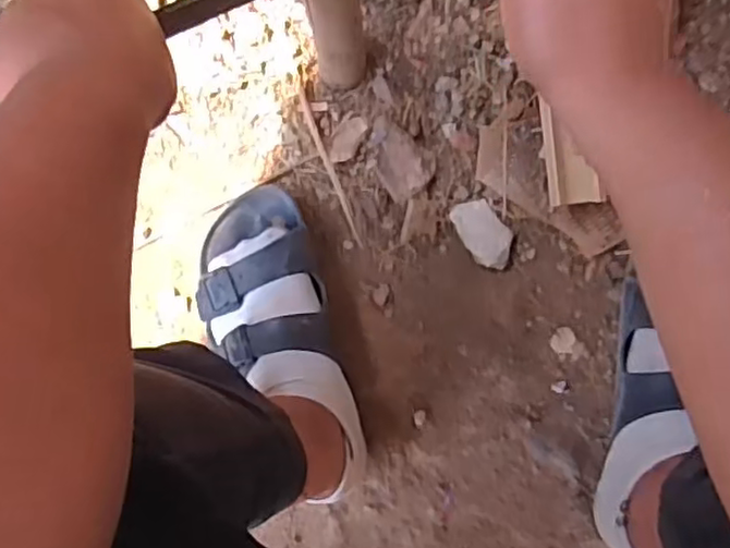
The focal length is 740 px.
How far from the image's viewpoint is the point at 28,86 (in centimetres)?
28.9

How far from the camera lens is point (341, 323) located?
67.4 centimetres

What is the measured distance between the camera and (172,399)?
390mm

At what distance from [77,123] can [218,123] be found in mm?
394

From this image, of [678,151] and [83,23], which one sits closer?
[678,151]

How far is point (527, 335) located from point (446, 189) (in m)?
0.15

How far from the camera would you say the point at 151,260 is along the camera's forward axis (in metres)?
0.69

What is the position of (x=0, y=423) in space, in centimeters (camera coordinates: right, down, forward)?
(-10.8, 4.4, 21.1)

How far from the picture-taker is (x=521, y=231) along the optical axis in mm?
663

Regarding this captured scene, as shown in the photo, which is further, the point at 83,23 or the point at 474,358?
the point at 474,358

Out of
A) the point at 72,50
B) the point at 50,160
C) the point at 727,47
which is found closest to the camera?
the point at 50,160

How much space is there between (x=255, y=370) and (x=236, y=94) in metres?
0.25

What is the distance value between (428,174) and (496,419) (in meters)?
0.23

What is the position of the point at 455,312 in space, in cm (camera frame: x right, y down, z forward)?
(8.0, 3.4, 66.9)

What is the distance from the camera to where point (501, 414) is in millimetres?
666

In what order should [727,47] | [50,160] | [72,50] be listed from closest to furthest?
[50,160]
[72,50]
[727,47]

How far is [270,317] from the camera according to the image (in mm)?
606

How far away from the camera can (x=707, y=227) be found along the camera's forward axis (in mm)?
264

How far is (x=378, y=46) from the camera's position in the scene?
0.66 m

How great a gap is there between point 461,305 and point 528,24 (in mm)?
396

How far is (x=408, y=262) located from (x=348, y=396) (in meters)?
0.14

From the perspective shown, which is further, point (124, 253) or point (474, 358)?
point (474, 358)

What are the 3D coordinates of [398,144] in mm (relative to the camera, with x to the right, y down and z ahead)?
(28, -114, 644)
